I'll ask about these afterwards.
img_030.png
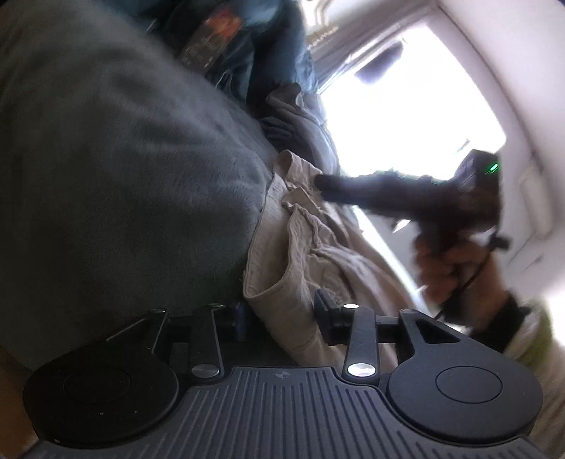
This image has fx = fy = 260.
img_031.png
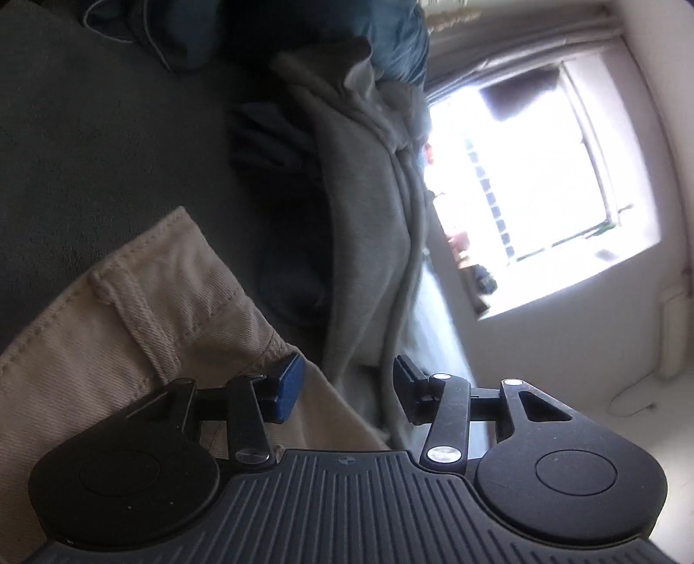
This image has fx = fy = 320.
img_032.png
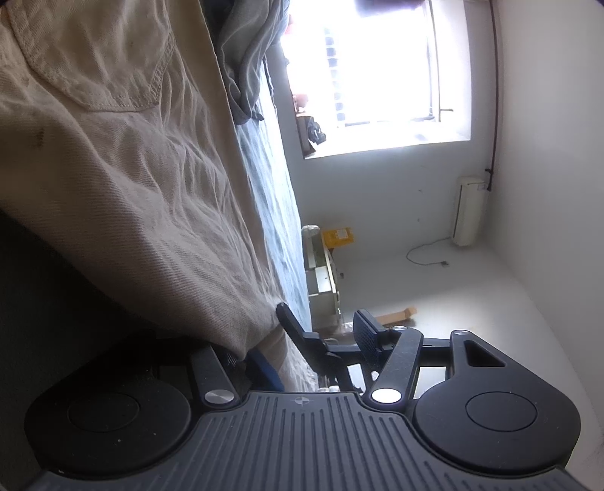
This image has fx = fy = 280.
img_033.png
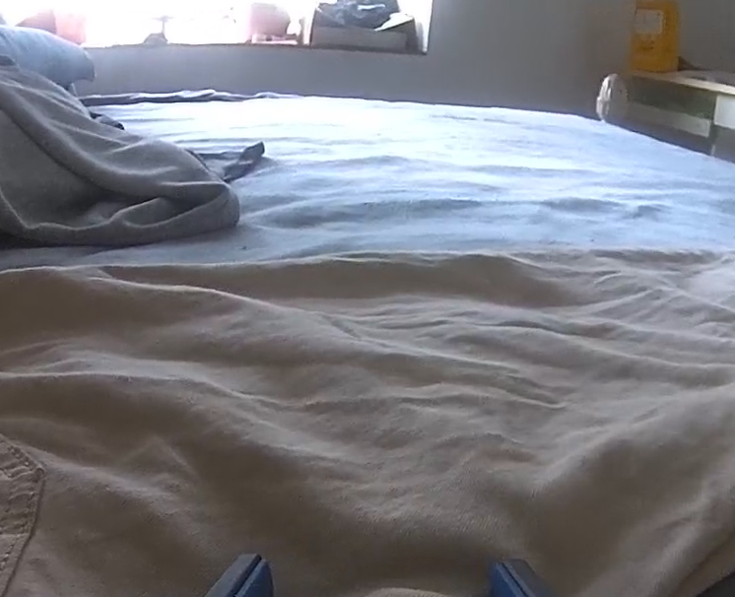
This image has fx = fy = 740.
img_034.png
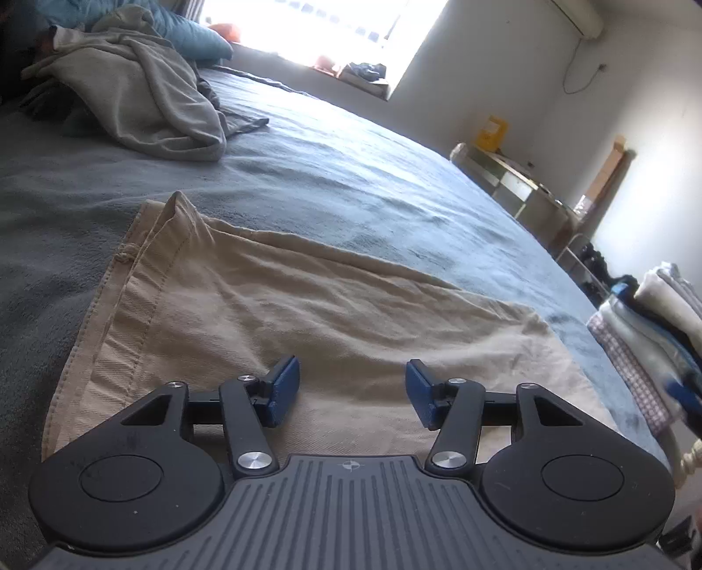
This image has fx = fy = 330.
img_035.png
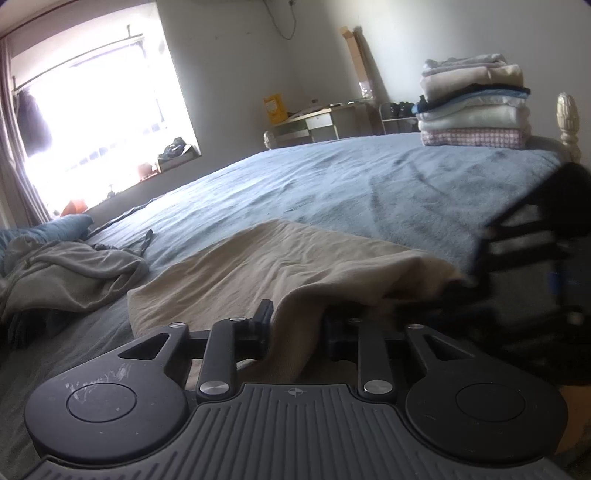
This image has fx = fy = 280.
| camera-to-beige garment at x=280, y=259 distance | 0.25 meters |
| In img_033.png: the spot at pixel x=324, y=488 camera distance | 0.17 meters |
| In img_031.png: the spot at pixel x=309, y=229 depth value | 0.25 meters |
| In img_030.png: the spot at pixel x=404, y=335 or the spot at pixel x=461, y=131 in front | the spot at pixel x=404, y=335 |
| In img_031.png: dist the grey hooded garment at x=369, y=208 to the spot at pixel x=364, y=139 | 0.07 meters |
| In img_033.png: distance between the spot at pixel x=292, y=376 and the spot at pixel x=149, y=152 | 0.37 meters |
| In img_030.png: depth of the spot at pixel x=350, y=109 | 2.31 meters |
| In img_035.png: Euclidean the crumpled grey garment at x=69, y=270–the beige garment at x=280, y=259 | 0.46 meters |
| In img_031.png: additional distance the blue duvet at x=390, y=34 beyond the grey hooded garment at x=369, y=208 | 0.06 meters |
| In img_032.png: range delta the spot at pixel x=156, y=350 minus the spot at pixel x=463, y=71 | -1.80 meters |
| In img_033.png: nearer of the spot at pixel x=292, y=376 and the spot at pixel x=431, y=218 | the spot at pixel x=292, y=376 |
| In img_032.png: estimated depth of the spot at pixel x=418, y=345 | 0.08 meters |
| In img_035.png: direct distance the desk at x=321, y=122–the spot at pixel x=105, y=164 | 1.98 meters |
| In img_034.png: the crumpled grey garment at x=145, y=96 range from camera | 0.33 meters |
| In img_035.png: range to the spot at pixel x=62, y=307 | 0.33 meters |
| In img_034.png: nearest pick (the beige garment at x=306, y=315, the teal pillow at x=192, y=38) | the beige garment |
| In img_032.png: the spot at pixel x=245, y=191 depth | 0.29 meters |
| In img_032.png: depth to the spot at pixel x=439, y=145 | 2.21 meters |
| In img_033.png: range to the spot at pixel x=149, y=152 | 0.53 meters |
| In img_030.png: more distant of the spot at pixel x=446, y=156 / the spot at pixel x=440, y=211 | the spot at pixel x=446, y=156 |
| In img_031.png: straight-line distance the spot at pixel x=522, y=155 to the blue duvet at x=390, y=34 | 2.08 meters |
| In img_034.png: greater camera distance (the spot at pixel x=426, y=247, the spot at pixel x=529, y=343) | the spot at pixel x=426, y=247 |
